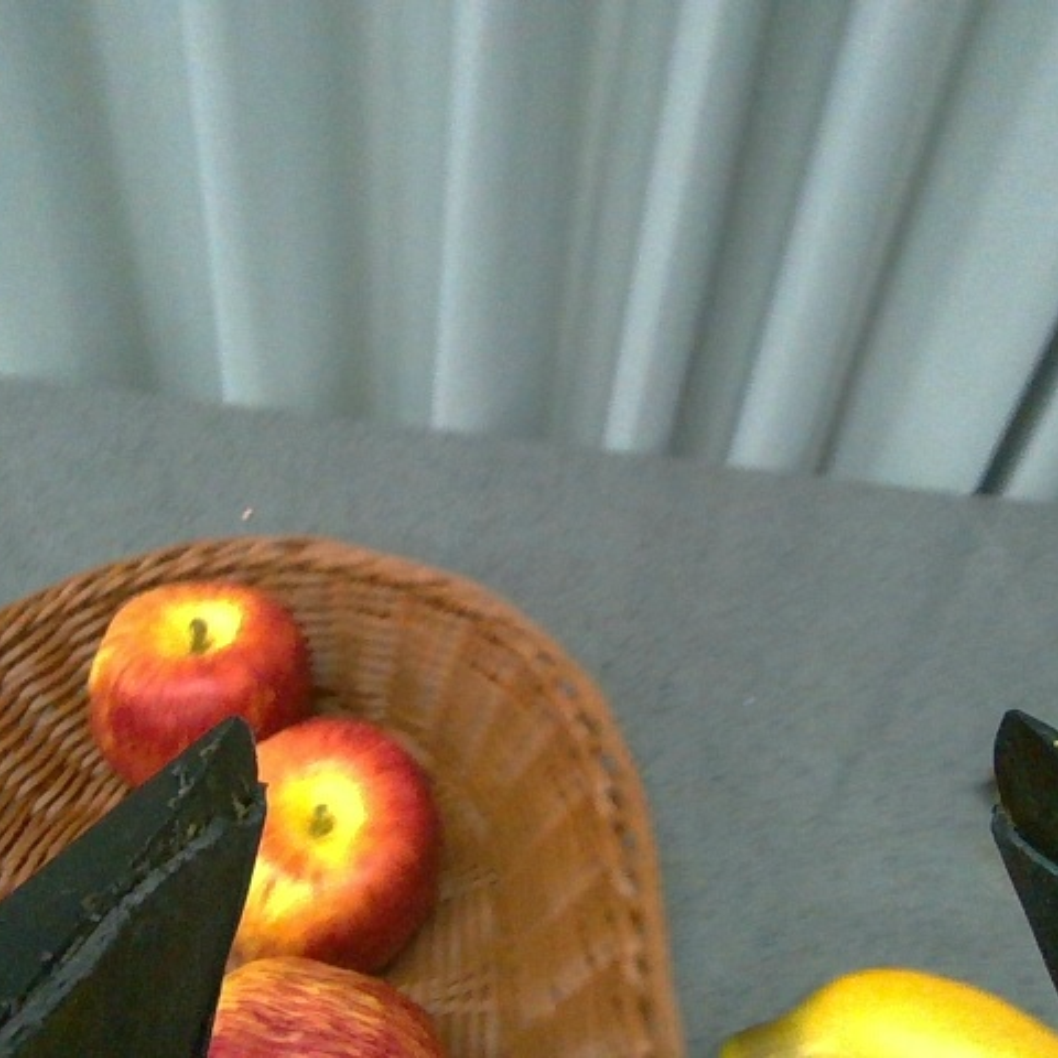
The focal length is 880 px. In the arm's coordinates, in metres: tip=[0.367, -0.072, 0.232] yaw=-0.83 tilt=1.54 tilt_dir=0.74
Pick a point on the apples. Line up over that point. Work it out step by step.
Apples: pixel (197, 660)
Where the gripper would land: below the picture
Error right in the picture ~ -0.097 m
Error up in the picture ~ 0.134 m
Picture right, in the arm's axes = (cos(yaw), sin(yaw)) = (cos(-0.83), sin(-0.83)) = (0.675, -0.738)
Picture up, in the arm's axes = (-sin(yaw), cos(yaw)) = (0.738, 0.675)
Move = error right * picture right + error up * picture up = -0.097 * (0.675, -0.738) + 0.134 * (0.738, 0.675) = (0.033, 0.162) m
Goal = tip + move = (0.367, -0.072) + (0.033, 0.162) = (0.400, 0.090) m
Length of the move = sqrt(0.033**2 + 0.162**2) = 0.165 m
Lined up already (within 0.02 m)? 0.165 >= 0.02, so no
